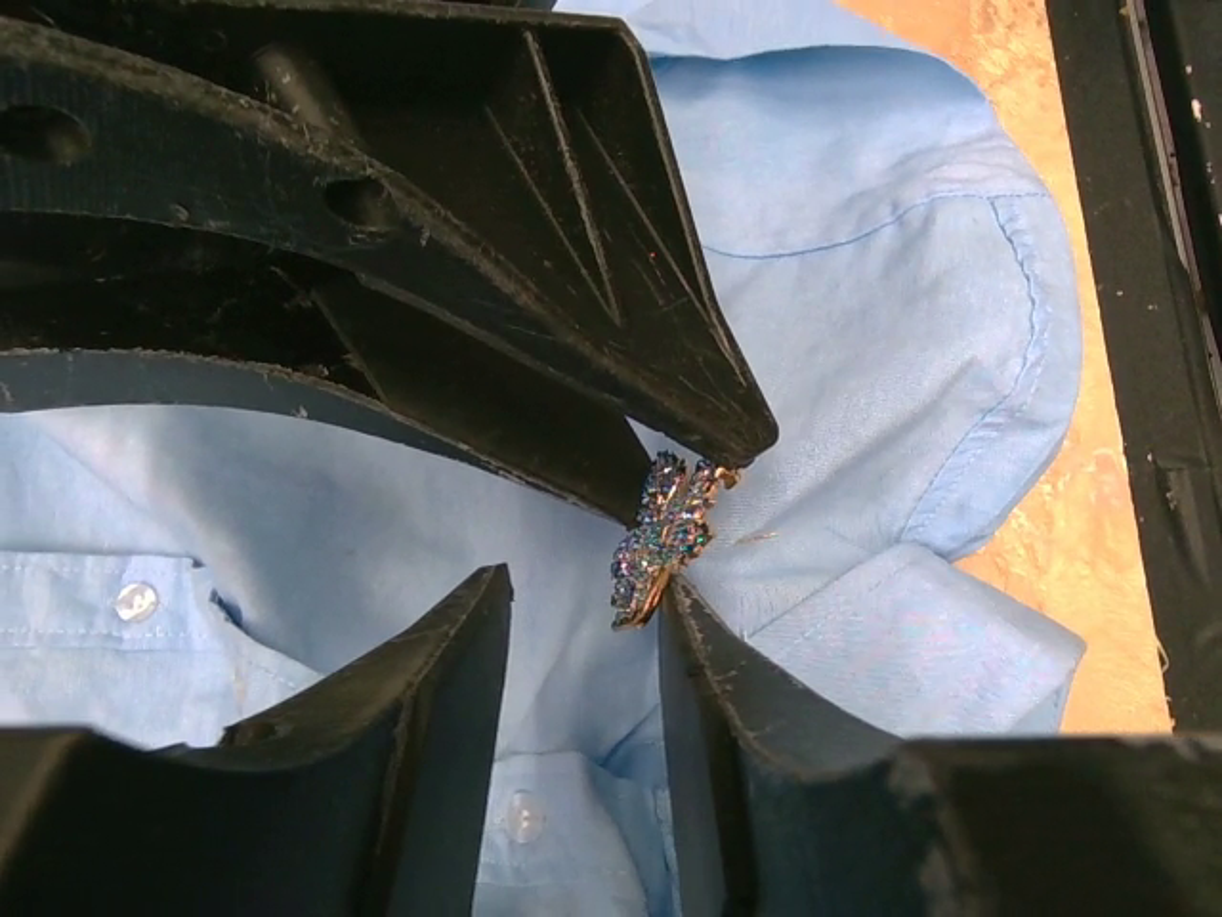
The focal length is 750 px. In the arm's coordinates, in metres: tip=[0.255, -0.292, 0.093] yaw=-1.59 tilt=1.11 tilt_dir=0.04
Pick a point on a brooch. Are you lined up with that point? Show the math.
Brooch: at (673, 533)
Spot straight below the gripper: (619, 612)
Gap right in the image ≈ 0.019 m
Gap up in the image ≈ 0.009 m
Image right, in the arm's axes = (cos(yaw), sin(yaw)) = (cos(-1.59), sin(-1.59)) = (-0.019, -1.000)
Image up, in the arm's axes = (-sin(yaw), cos(yaw)) = (1.000, -0.019)
Move = gap right * image right + gap up * image up = 0.019 * (-0.019, -1.000) + 0.009 * (1.000, -0.019) = (0.009, -0.019) m
Target = tip + move = (0.255, -0.292) + (0.009, -0.019) = (0.264, -0.311) m
Distance to move = sqrt(0.009^2 + (-0.019)^2) = 0.021 m
Lined up (within 0.02 m)? 0.021 >= 0.02, so no
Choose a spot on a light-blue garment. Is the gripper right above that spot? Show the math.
Light-blue garment: at (884, 237)
Spot straight below the gripper: (619, 612)
Gap right in the image ≈ 0.086 m
Gap up in the image ≈ 0.118 m
Image right, in the arm's axes = (cos(yaw), sin(yaw)) = (cos(-1.59), sin(-1.59)) = (-0.019, -1.000)
Image up, in the arm's axes = (-sin(yaw), cos(yaw)) = (1.000, -0.019)
Move = gap right * image right + gap up * image up = 0.086 * (-0.019, -1.000) + 0.118 * (1.000, -0.019) = (0.116, -0.088) m
Target = tip + move = (0.255, -0.292) + (0.116, -0.088) = (0.371, -0.380) m
Distance to move = sqrt(0.116^2 + (-0.088)^2) = 0.146 m
Lined up (within 0.02 m)? 0.146 >= 0.02, so no
